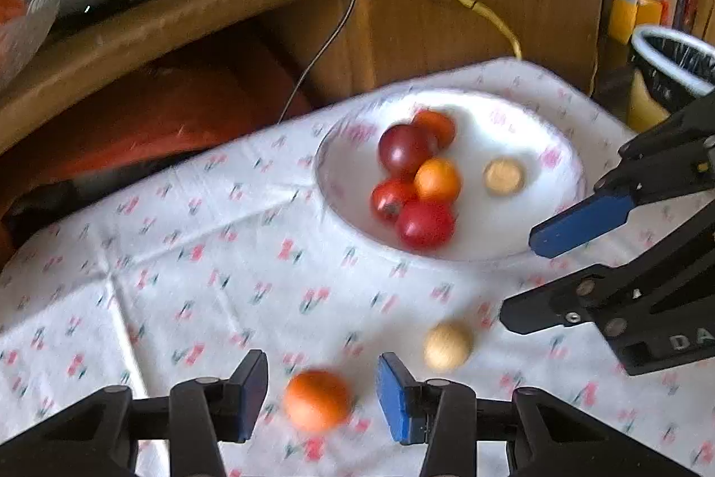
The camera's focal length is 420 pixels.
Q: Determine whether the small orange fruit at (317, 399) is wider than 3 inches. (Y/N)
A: N
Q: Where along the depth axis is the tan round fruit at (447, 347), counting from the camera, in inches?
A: approximately 7.6 inches
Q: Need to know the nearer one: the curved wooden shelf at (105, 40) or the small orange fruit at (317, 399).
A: the small orange fruit
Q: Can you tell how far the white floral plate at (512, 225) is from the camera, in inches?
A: approximately 9.8 inches
